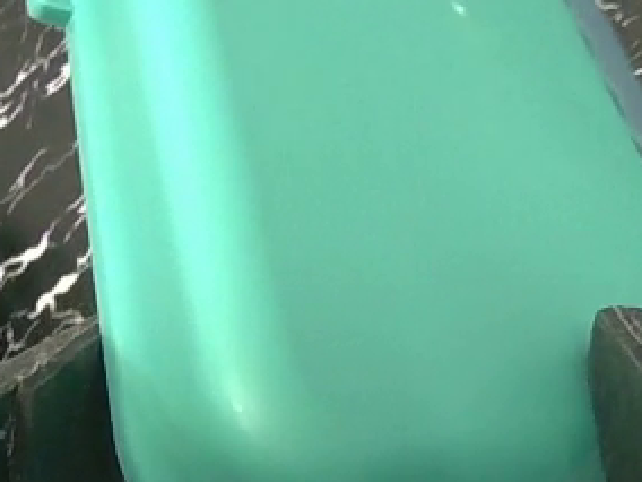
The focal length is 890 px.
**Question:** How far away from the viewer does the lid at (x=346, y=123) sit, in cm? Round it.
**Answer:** 14 cm from the camera.

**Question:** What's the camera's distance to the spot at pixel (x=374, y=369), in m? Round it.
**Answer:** Approximately 0.12 m.

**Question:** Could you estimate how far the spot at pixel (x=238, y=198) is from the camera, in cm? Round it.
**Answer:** Looks like 12 cm.

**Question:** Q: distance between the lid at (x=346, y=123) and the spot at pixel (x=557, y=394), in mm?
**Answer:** Somewhere around 55 mm.

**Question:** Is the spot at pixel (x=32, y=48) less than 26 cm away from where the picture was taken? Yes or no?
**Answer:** No.

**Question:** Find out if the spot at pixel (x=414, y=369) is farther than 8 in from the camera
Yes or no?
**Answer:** No.

